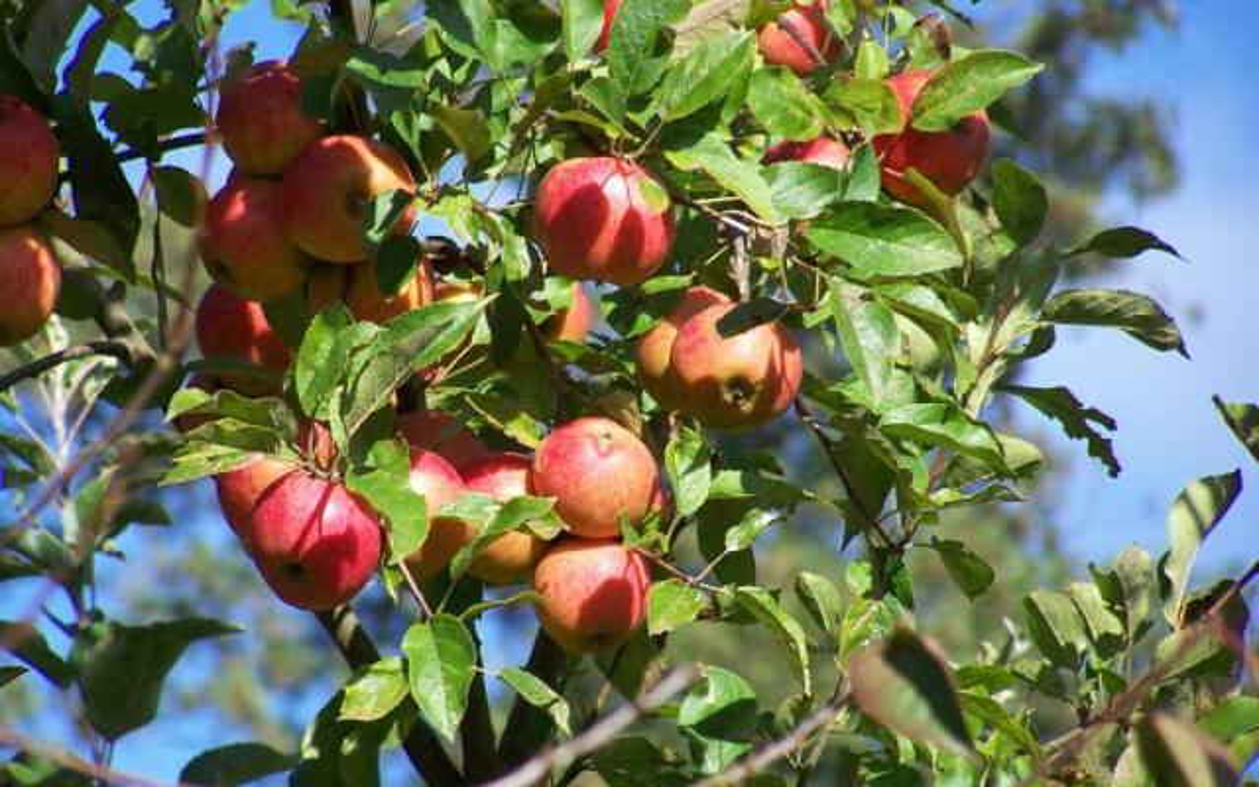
Operator: How far is the ripe red apple at (602, 221) away from the green leaf at (132, 667) (m)? A rough figure will do. Answer in JSON.
Robot: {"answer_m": 0.4}
Operator: Work out how far the ripe red apple at (602, 221) is from the camera's viewpoint. Give it in m. A rough figure will do. Answer in JSON.
Robot: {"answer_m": 1.2}
Operator: I'd like the distance from the camera to the green leaf at (132, 667). Give it in m. A rough figure will do. Answer in JSON.
Robot: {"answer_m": 1.4}
